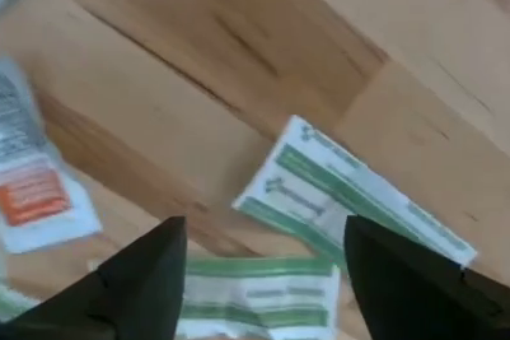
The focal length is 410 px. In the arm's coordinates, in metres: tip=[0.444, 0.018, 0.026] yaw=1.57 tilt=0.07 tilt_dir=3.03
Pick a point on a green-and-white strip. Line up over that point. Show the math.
Green-and-white strip: pixel (258, 294)
Going straight down, the gripper lands at: (259, 184)
Gap right in the image ≈ 0.000 m
Gap up in the image ≈ -0.044 m
Image right, in the arm's axes = (cos(yaw), sin(yaw)) = (cos(1.57), sin(1.57)) = (0.001, 1.000)
Image up, in the arm's axes = (-sin(yaw), cos(yaw)) = (-1.000, 0.001)
Move = gap right × image right + gap up × image up = 0.000 × (0.001, 1.000) + (-0.044) × (-1.000, 0.001) = (0.044, 0.000) m
New position = tip + move = (0.444, 0.018) + (0.044, 0.000) = (0.488, 0.018) m
Length of the move = √(0.044² + 0.000²) = 0.044 m
Lined up before moving (within 0.02 m)? 0.044 ≥ 0.02, so no
